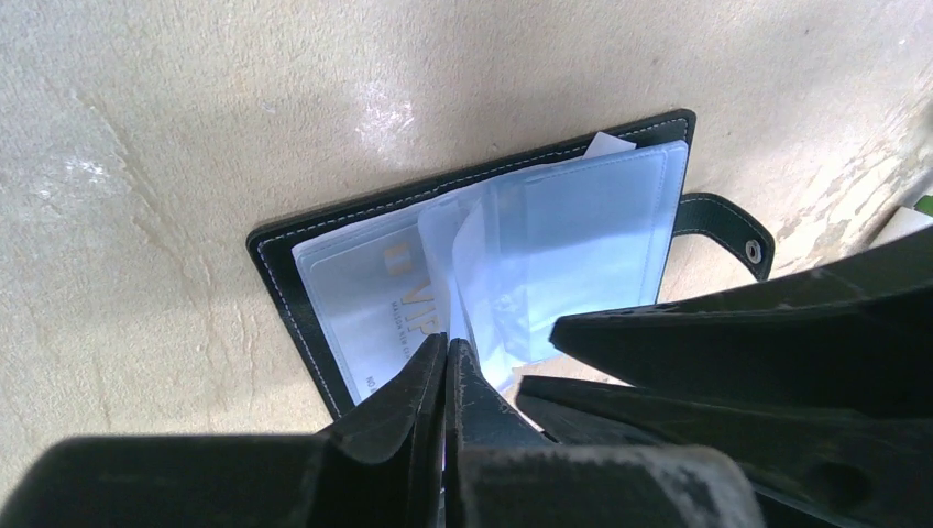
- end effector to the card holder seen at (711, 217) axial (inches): 2.8
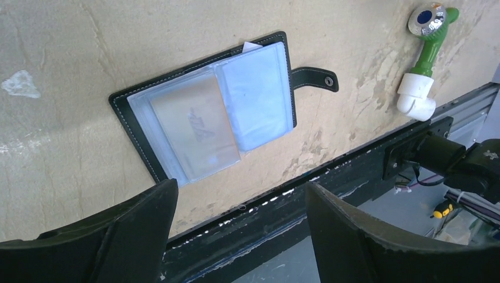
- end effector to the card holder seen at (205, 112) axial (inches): 3.2
